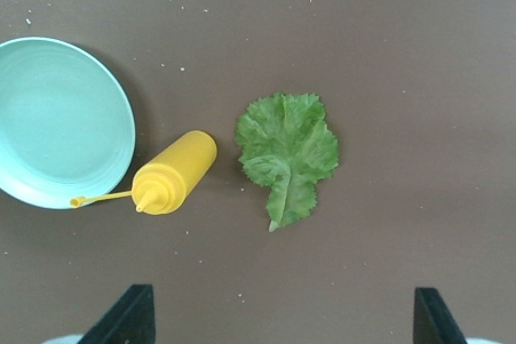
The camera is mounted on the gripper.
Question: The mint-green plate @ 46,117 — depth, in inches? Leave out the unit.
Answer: 20.3

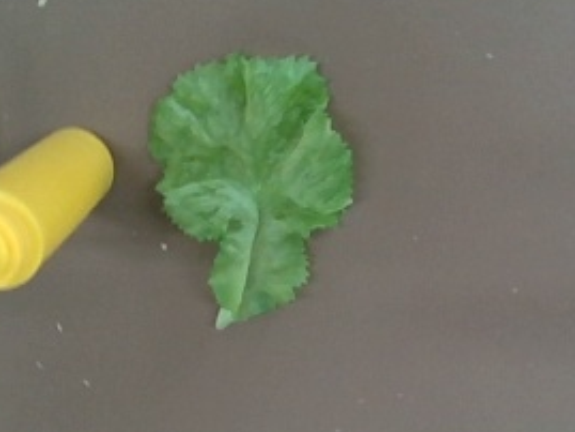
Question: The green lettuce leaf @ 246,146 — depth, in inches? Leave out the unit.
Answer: 18.9

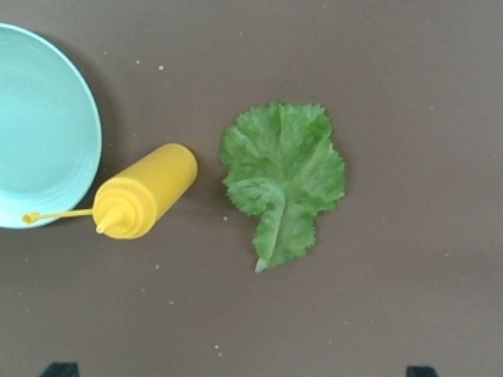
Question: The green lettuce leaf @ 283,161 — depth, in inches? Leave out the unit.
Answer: 20.5

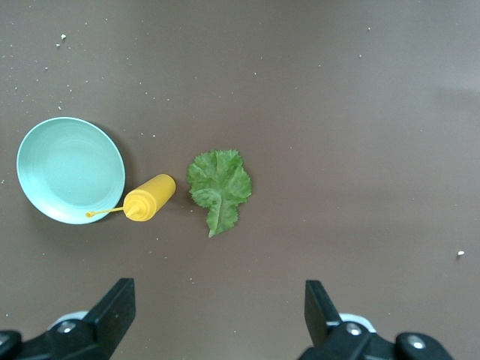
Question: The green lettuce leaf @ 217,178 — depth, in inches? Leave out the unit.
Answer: 21.3

